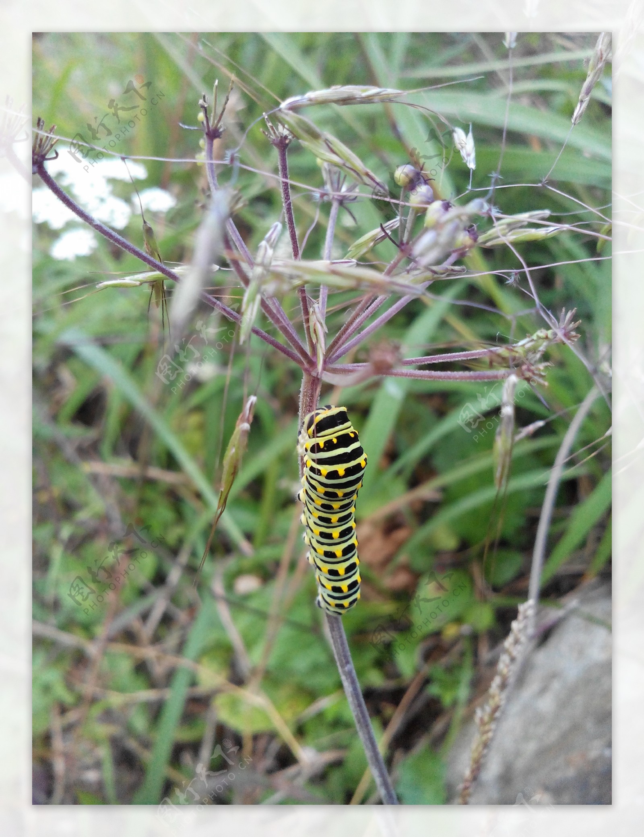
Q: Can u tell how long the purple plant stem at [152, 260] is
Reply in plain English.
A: Around 2.2 inches, longest side.
